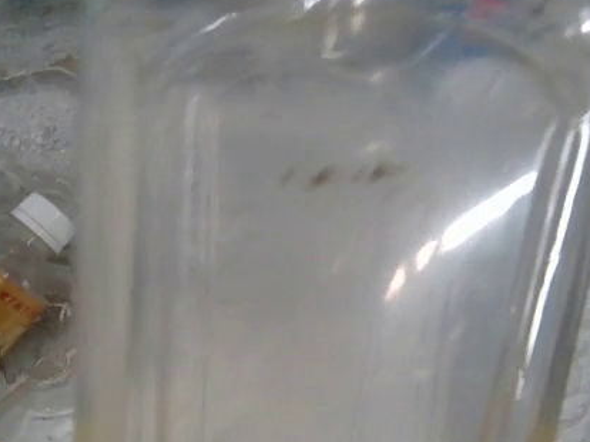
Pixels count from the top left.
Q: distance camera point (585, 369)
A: Estimated at 31.4 centimeters.
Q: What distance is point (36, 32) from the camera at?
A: I'd estimate 33.4 centimeters.
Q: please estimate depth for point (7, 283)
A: Close to 24.4 centimeters.
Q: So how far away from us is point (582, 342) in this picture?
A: Depth: 31.8 centimeters.
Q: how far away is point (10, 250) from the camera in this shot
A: It's 29.6 centimeters away.
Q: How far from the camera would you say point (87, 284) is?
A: I'd estimate 29.5 centimeters.
